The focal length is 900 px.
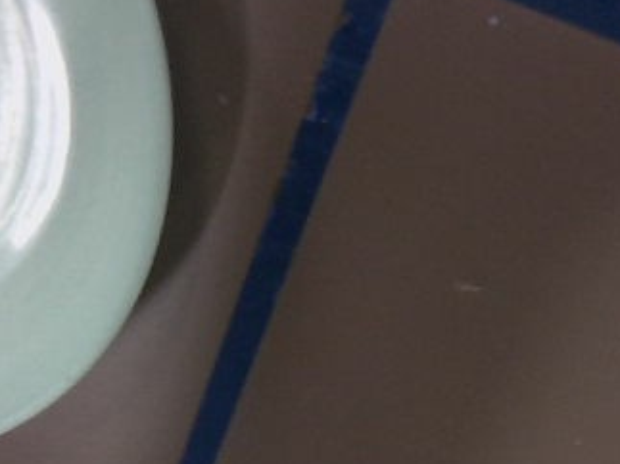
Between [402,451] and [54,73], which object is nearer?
[54,73]

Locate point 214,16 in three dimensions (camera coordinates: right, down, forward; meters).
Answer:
(-0.021, -0.048, 0.209)

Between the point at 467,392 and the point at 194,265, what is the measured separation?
8.0 cm

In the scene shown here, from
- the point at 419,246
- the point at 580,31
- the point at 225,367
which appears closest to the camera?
the point at 580,31

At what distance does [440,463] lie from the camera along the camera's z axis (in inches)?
9.80

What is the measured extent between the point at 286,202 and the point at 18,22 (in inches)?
2.85

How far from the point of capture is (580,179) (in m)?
0.213

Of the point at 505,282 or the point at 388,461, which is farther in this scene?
the point at 388,461

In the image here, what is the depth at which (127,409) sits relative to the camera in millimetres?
254

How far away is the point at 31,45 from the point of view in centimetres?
21.1

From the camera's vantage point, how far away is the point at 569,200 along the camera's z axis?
0.215 m

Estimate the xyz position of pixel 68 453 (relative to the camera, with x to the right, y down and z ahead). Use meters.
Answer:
(-0.071, 0.065, 0.263)

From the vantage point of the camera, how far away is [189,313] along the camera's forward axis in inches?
9.43

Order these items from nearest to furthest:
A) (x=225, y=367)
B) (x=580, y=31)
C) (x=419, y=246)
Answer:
(x=580, y=31)
(x=419, y=246)
(x=225, y=367)

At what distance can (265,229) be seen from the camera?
227mm

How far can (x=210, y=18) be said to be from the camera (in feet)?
0.687

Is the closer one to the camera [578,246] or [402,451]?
[578,246]

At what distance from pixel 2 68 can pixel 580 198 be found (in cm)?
13.8

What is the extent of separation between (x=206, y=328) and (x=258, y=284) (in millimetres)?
20

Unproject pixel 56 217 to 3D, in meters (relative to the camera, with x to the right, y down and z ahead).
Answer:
(-0.061, -0.003, 0.223)

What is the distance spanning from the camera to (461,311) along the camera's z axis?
0.230 m

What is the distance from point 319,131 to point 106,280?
2.45 inches
